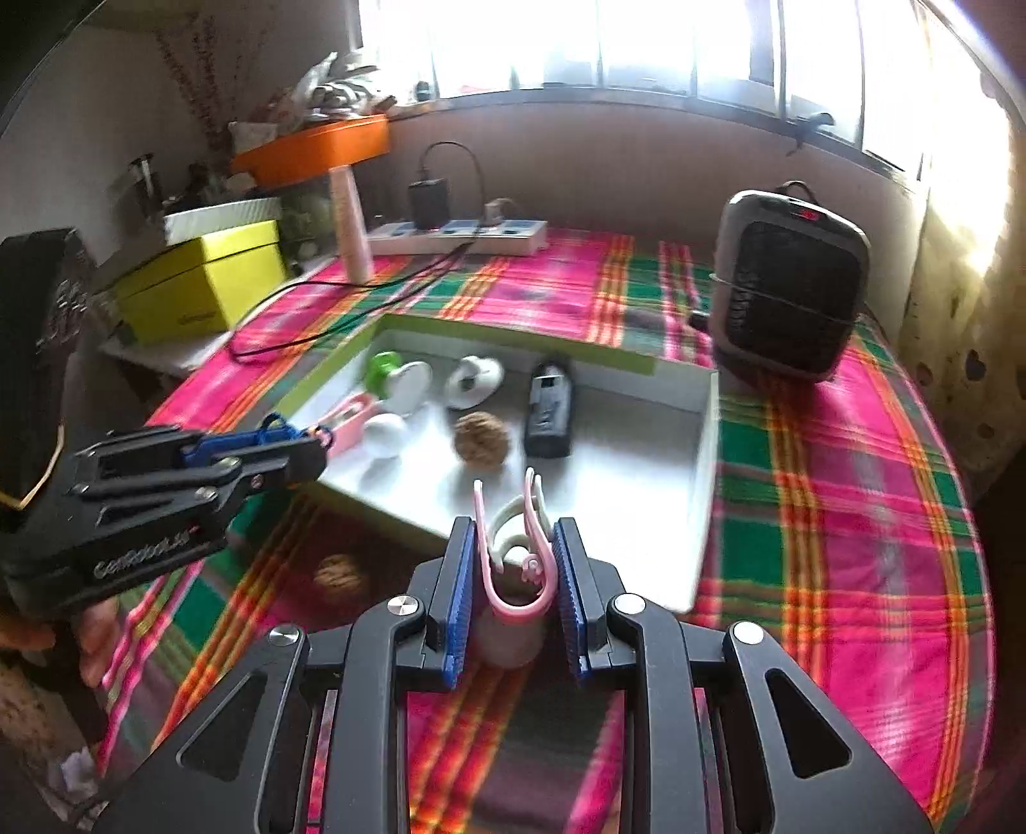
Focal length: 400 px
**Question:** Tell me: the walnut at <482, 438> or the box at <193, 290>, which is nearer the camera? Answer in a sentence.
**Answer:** Weighing the walnut at <482, 438> against the box at <193, 290> for camera distance, the nearer is the walnut.

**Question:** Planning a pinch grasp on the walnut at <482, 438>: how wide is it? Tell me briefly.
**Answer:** The walnut at <482, 438> is approximately 2.8 centimeters in width.

